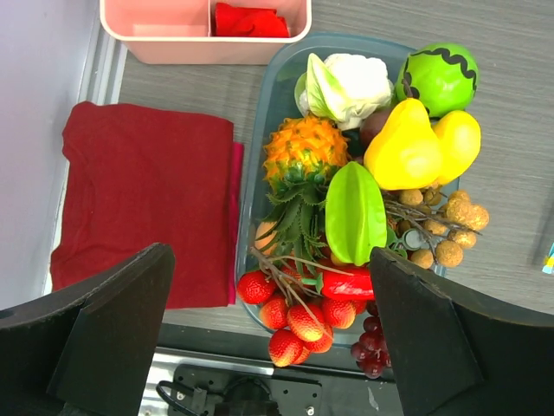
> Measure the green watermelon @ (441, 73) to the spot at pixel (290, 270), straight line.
25.0 centimetres
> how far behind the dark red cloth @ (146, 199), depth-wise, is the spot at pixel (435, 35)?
7.2 centimetres
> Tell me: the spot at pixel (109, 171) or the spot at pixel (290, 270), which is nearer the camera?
the spot at pixel (290, 270)
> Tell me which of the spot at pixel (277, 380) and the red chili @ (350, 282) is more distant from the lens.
the spot at pixel (277, 380)
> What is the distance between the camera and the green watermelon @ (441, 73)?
33.7 centimetres
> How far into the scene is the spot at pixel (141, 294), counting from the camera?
11.4 centimetres
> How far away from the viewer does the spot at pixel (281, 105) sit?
40.9 centimetres
